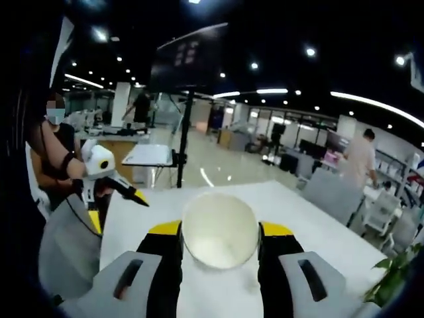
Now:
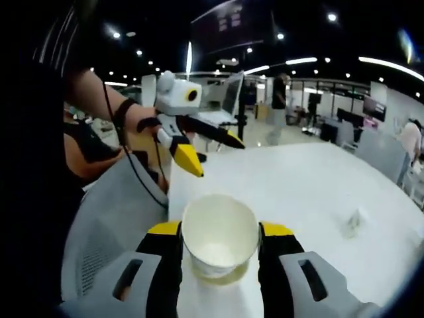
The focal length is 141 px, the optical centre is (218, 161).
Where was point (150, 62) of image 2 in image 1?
[128, 70]
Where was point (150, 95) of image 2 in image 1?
[120, 105]
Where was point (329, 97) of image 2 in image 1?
[295, 127]
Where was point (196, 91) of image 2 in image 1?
[107, 161]
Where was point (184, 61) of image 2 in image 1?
hidden
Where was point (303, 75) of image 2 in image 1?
[272, 105]
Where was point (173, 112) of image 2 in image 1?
[92, 177]
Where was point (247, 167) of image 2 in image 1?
[172, 209]
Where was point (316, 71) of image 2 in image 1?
[285, 102]
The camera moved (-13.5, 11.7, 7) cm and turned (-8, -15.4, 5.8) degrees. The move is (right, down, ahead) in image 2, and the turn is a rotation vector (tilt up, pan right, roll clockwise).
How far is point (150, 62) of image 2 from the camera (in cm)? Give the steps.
Same point in image 1: (128, 70)
Lens distortion: too large to triangulate
Depth by eye: about 381.3 cm
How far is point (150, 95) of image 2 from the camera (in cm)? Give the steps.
Same point in image 1: (120, 105)
Lens distortion: too large to triangulate
Depth by eye: about 550.6 cm
